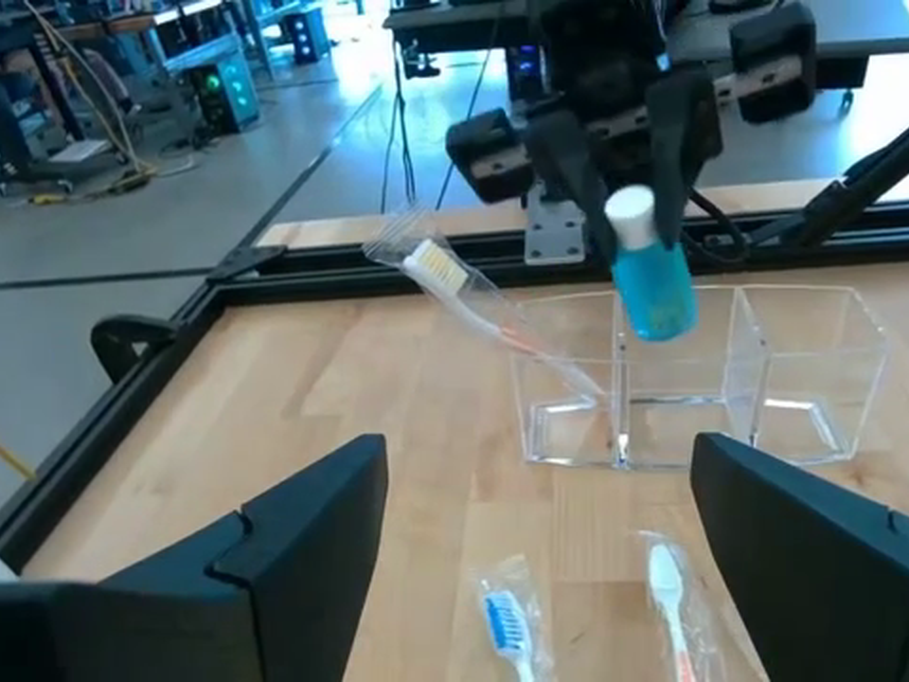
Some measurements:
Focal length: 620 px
With the camera held level facing south, which way from centre lies the holder at (703, 381), east or west?
West
Right or left: which direction should I push the holder at (703, 381) to close its gap with the photo's centre line?
Left
For the held tube at (650, 275) to come early in a sideways sweep across the picture, which side should the sweep start on, right or left?
Right
